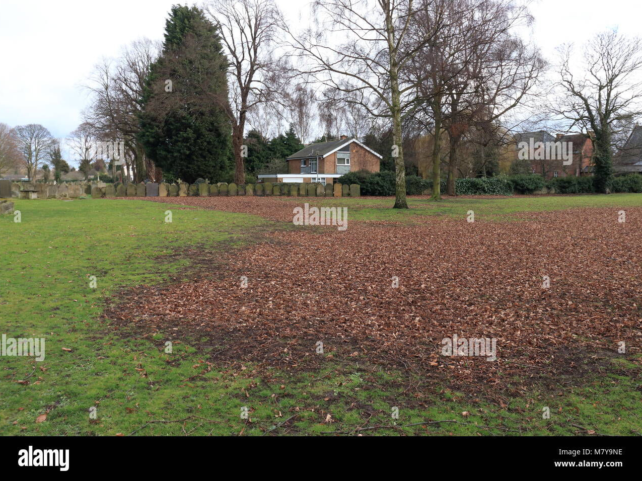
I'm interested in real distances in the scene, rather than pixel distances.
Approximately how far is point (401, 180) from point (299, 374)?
864 inches

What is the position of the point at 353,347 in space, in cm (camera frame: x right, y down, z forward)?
(48, 158, 658)

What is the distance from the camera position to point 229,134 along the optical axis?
44297 millimetres

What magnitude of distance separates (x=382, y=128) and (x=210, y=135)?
71.1 feet

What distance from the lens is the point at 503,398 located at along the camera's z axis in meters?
5.07

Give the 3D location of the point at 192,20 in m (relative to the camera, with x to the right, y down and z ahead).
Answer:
(-12.32, -21.13, 42.76)

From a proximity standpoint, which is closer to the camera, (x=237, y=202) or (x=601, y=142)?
(x=237, y=202)

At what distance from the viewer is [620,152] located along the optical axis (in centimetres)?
5603

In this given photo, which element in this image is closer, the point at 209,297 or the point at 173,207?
the point at 209,297

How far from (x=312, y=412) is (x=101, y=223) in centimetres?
1557

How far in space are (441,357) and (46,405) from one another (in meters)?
4.84

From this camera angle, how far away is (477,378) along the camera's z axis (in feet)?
18.2

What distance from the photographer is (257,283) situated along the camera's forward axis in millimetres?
9896

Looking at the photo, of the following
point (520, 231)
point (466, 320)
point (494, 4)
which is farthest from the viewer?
point (494, 4)

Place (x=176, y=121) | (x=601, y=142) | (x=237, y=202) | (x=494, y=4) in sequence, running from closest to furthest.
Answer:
(x=494, y=4)
(x=237, y=202)
(x=176, y=121)
(x=601, y=142)

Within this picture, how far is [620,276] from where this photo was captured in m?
9.80

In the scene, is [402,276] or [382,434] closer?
[382,434]

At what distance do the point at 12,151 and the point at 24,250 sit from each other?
258 ft

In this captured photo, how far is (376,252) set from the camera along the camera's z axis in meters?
13.1

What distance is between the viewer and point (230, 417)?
15.1ft

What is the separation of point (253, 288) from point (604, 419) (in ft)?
21.9

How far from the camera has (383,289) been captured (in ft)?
31.0
